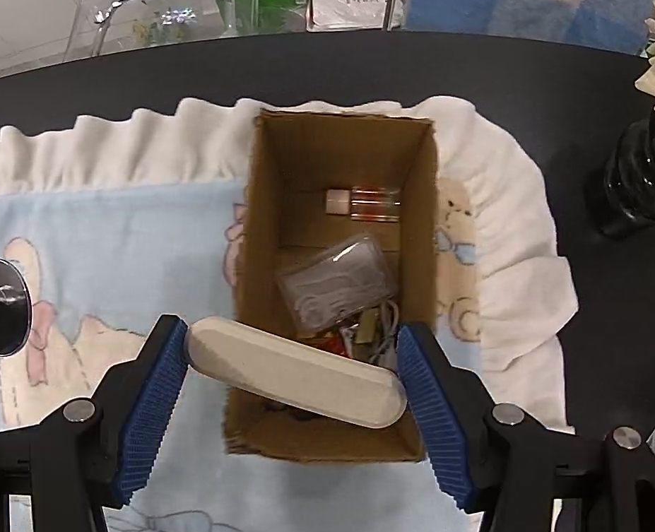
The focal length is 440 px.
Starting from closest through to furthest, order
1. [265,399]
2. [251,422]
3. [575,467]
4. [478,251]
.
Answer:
[575,467] → [251,422] → [265,399] → [478,251]

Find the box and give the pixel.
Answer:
[264, 207]

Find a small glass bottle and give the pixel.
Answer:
(363, 201)

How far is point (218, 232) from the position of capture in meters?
0.382

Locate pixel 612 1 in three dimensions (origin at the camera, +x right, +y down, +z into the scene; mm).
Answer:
(439, -370, 454)

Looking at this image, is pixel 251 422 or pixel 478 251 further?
pixel 478 251

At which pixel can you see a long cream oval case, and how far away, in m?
(296, 373), 0.135 m

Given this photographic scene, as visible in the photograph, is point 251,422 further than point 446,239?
No

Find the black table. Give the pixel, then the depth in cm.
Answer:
(148, 80), 42.9 cm

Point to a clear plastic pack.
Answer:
[335, 288]

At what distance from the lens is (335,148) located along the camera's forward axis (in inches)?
11.35

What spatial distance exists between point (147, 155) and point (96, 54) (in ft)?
2.184

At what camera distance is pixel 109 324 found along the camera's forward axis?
1.212 feet

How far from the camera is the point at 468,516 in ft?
1.039

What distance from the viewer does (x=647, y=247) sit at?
0.367m

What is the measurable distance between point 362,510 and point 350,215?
0.252 meters

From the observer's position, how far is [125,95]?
1.398ft

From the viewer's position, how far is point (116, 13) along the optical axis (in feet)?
2.803

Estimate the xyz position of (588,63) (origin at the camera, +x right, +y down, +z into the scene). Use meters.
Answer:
(0.322, -0.229, 0.413)

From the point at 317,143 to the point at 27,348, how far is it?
14.02 inches

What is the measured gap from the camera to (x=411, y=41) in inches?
16.66

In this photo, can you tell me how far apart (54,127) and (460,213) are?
1.504 feet
